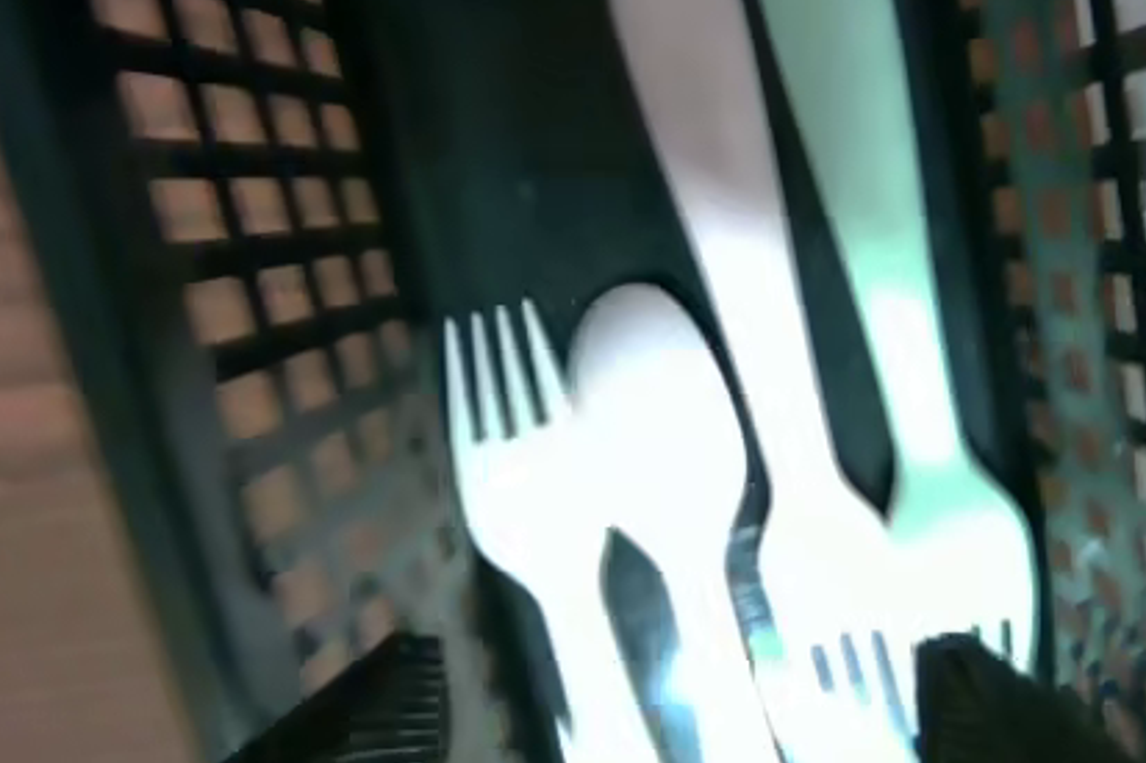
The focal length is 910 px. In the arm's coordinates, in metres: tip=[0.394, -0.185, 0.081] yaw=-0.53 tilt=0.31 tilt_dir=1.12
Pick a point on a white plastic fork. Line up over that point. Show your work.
White plastic fork: at (528, 498)
Where the gripper would land: (670, 472)
Error right in the image ≈ -0.027 m
Error up in the image ≈ -0.005 m
Image right, in the arm's axes = (cos(yaw), sin(yaw)) = (cos(-0.53), sin(-0.53)) = (0.863, -0.506)
Image up, in the arm's axes = (-sin(yaw), cos(yaw)) = (0.506, 0.863)
Move = error right · image right + error up · image up = -0.027 · (0.863, -0.506) + (-0.005) · (0.506, 0.863) = (-0.026, 0.009) m
Target = tip + move = (0.394, -0.185) + (-0.026, 0.009) = (0.368, -0.176) m
Distance to move = √((-0.026)² + 0.009²) = 0.028 m
Already lined up (within 0.02 m)? 0.028 ≥ 0.02, so no
